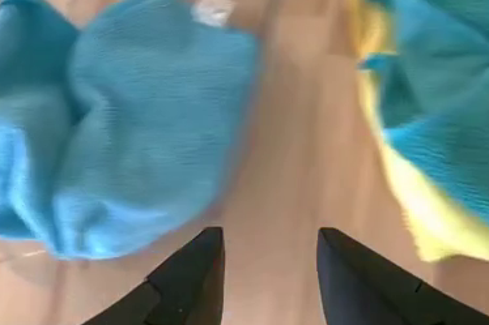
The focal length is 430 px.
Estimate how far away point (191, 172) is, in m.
0.223
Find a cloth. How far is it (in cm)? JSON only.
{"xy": [96, 108], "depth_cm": 21.1}
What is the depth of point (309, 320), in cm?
24.5
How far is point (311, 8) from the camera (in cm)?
25.2
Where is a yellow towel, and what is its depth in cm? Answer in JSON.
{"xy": [450, 232], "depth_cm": 21.1}
